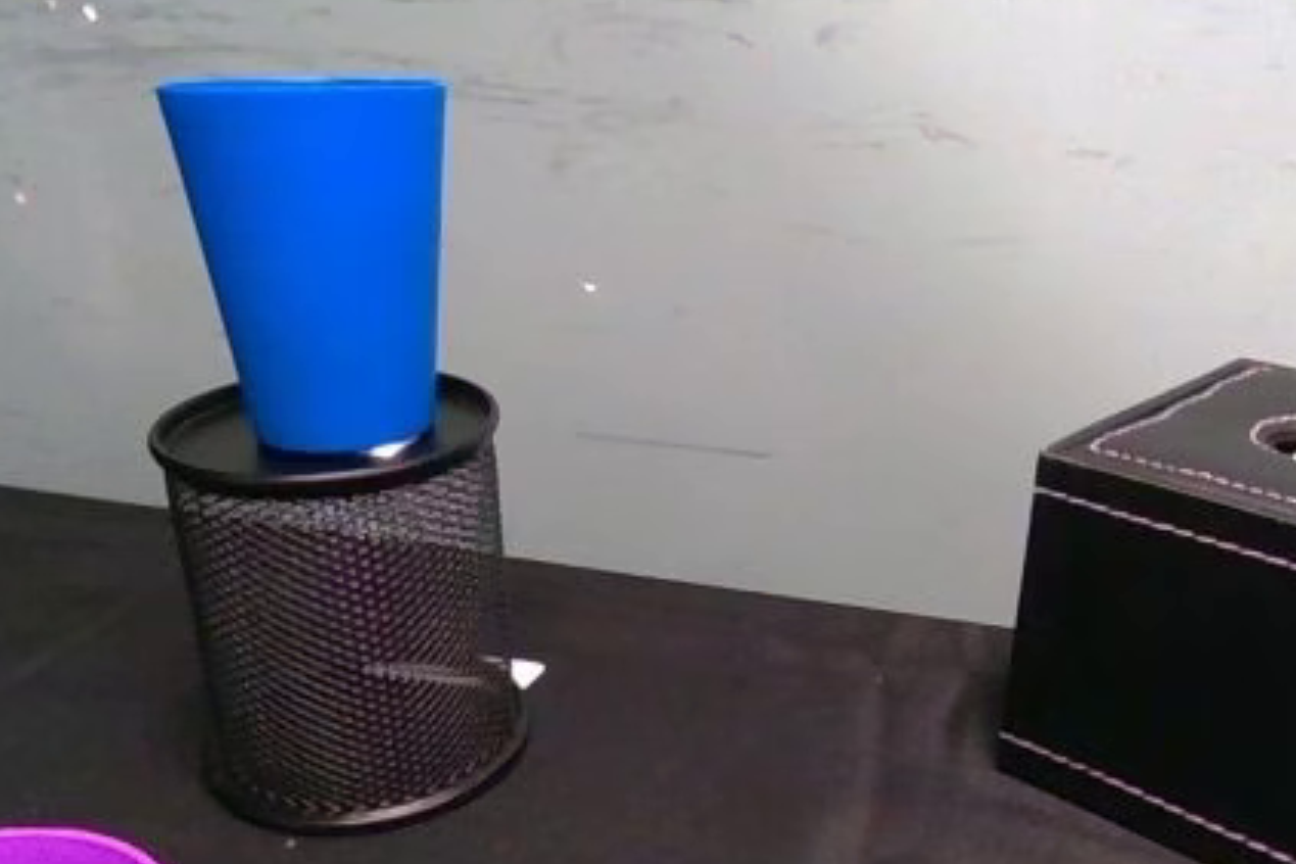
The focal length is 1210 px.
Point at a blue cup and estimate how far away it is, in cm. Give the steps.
Location: (314, 265)
Edges: (206, 268), (439, 268)
Span in the image = 439 - 206 = 233 px
Real span ≈ 5.1 cm
Depth = focal length · real span / span in the image = 1210 · 5.1 / 233 = 26.5 cm
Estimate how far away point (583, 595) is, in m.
0.434
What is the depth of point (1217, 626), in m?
0.282
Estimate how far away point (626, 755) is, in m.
0.342
